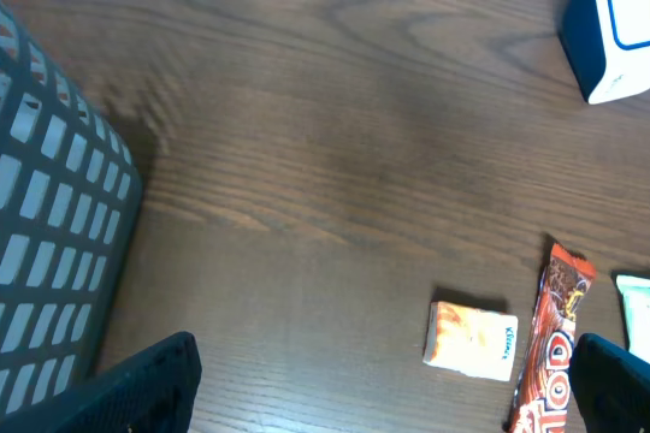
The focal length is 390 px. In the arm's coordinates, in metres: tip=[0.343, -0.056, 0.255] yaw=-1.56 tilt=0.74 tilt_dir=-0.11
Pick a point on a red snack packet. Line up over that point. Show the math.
Red snack packet: at (543, 392)
Spot straight below the gripper: (347, 335)
Error right in the image ≈ 0.167 m
Error up in the image ≈ -0.045 m
Image right, in the arm's axes = (cos(yaw), sin(yaw)) = (cos(-1.56), sin(-1.56)) = (0.011, -1.000)
Image up, in the arm's axes = (-sin(yaw), cos(yaw)) = (1.000, 0.011)
Move = error right * image right + error up * image up = 0.167 * (0.011, -1.000) + (-0.045) * (1.000, 0.011) = (-0.043, -0.167) m
Goal = tip + move = (0.343, -0.056) + (-0.043, -0.167) = (0.300, -0.223) m
Length of the move = sqrt((-0.043)^2 + (-0.167)^2) = 0.172 m
Already lined up (within 0.02 m)? 0.172 >= 0.02, so no
